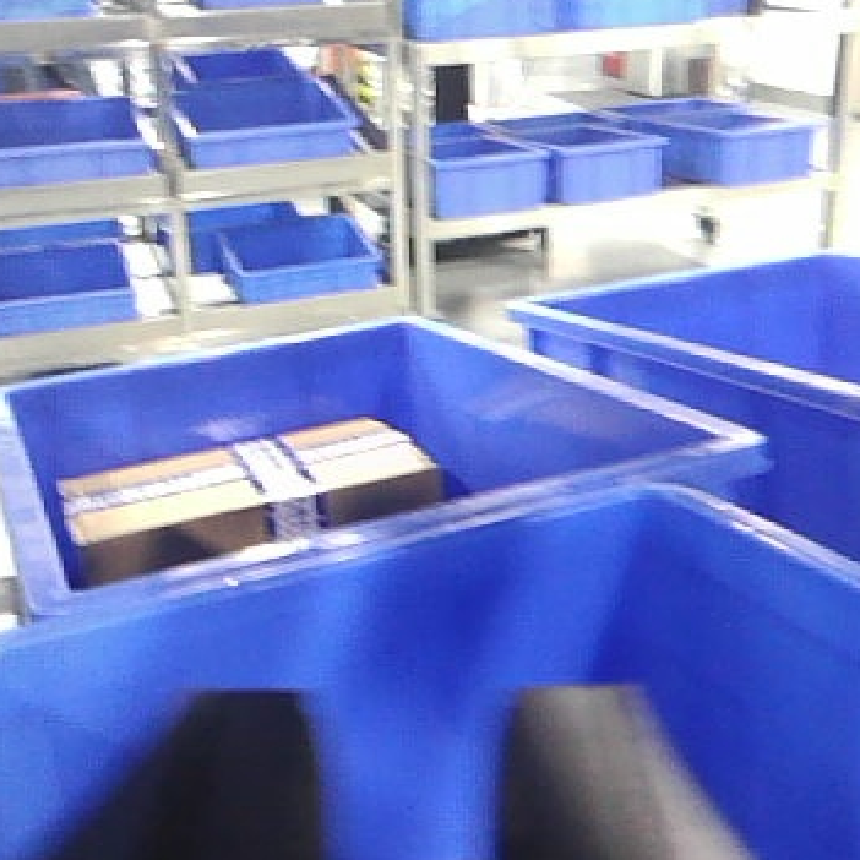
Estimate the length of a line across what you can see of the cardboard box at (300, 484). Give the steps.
Real span ≈ 24.2 cm
Edges: (68, 534), (428, 458)
Span in pixels = √((428 − 68)² + (534 − 458)²) = 368 px
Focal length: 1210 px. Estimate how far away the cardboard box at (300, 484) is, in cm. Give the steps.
Distance = focal length × real span / span in pixels = 1210 × 24.2 / 368 = 79.6 cm
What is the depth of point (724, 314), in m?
1.030
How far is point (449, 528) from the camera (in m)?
0.503
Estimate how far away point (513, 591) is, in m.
0.519
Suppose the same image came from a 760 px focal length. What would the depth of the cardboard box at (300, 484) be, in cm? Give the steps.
Distance = focal length × real span / span in pixels = 760 × 24.2 / 368 = 50.0 cm
